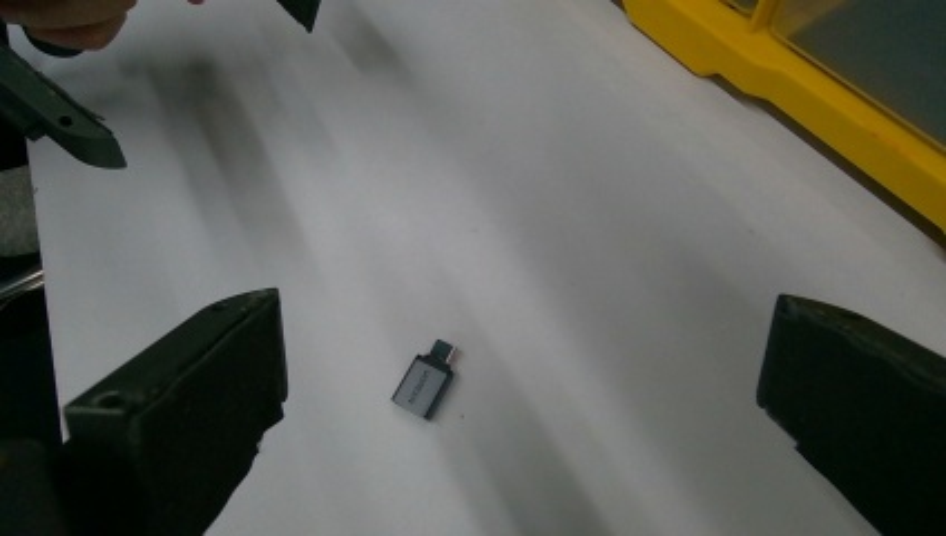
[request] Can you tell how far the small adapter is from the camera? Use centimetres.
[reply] Depth: 16.3cm.
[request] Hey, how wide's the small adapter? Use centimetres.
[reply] Around 1.4cm, I'd say.
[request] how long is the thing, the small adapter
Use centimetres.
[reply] It's about 2.6cm long.
